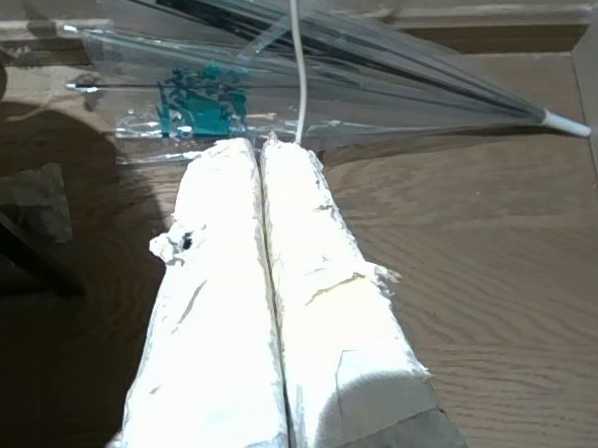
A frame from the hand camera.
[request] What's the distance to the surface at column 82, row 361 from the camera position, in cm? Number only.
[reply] 69.9
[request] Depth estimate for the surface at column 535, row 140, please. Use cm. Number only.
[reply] 82.3
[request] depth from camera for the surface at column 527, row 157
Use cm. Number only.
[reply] 81.5
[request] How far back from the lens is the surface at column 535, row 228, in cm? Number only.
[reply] 78.4
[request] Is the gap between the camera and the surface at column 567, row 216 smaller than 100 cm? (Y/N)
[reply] Y
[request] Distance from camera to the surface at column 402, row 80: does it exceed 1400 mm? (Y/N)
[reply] N
